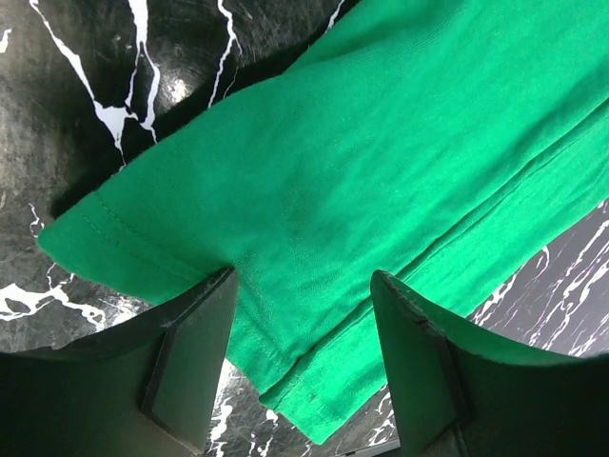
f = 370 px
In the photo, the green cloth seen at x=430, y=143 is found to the right of the gripper.
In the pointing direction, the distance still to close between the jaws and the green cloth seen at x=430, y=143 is 5.3 cm.
